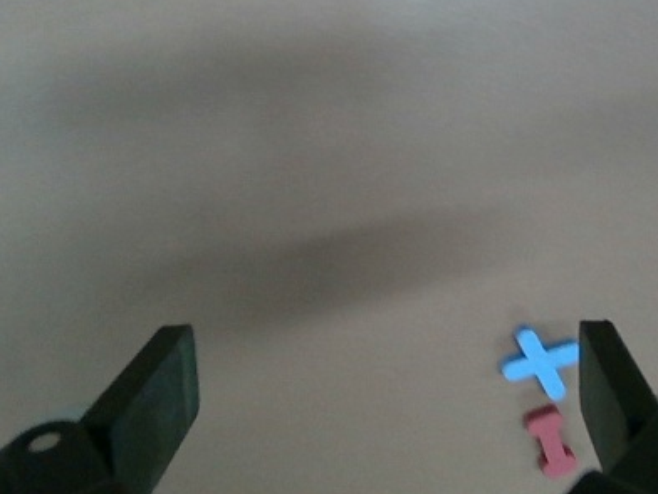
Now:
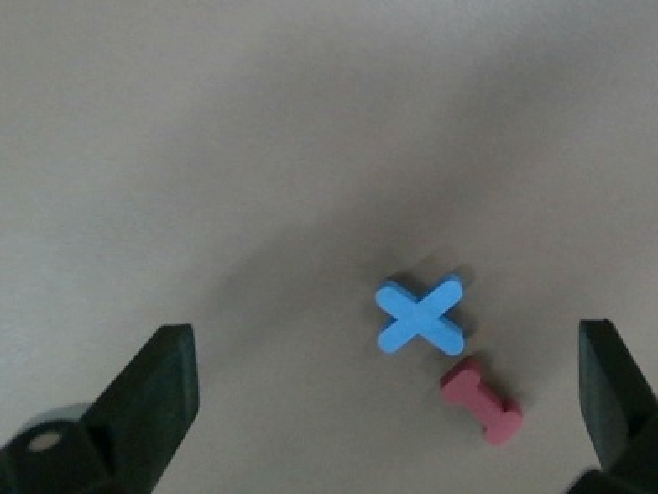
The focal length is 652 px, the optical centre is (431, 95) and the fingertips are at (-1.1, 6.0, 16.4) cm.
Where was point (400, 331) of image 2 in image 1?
[523, 367]
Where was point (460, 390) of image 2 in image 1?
[545, 428]
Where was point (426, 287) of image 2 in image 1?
[555, 341]
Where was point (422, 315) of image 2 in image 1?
[545, 361]
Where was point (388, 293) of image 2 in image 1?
[530, 335]
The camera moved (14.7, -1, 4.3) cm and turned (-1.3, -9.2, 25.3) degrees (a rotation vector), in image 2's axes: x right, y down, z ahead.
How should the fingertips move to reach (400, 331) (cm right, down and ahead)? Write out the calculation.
Same point in image 1: (523, 367)
Lens distortion: small
Without the rotation = (523, 367) rotated by (1.3, 9.2, -25.3) degrees = (740, 272)
Shift in x = 740 - 400 = 340 px
Pixels from centre = 740 - 431 = 309 px
Depth = (focal length * move right - pixels from centre * move ahead) / shift = (652 * 14.7 - 309 * 4.3) / 340 = (9584.4 - 1328.7) / 340 = 8255.7 / 340 = 24.3 cm
Right of the camera = (x - centre x) * depth / focal length = (400 - 431) * 24.3 / 652 = -1.2 cm
Down from the camera = (y - centre y) * depth / focal length = (331 - 95) * 24.3 / 652 = 8.8 cm
From the fingertips = (right, down, depth) - fingertips = (-1.2, 8.8, 24.3) - (-1.1, 6.0, 16.4) = (-0.1, 2.8, 7.9) cm
Between the fingers? no
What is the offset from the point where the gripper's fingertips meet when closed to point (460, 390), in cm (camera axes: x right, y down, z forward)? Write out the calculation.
Same point in image 1: (545, 428)
Lens distortion: small
Without the rotation = (545, 428) rotated by (1.3, 9.2, -25.3) degrees = (790, 322)
Shift in x = 790 - 460 = 330 px
Pixels from centre = 790 - 431 = 359 px
Depth = (focal length * move right - pixels from centre * move ahead) / shift = (652 * 14.7 - 359 * 4.3) / 330 = (9584.4 - 1543.7) / 330 = 8040.7 / 330 = 24.4 cm
Right of the camera = (x - centre x) * depth / focal length = (460 - 431) * 24.4 / 652 = 1.1 cm
Down from the camera = (y - centre y) * depth / focal length = (390 - 95) * 24.4 / 652 = 11.0 cm
From the fingertips = (right, down, depth) - fingertips = (1.1, 11.0, 24.4) - (-1.1, 6.0, 16.4) = (2.2, 5.0, 8.0) cm
Between the fingers? no
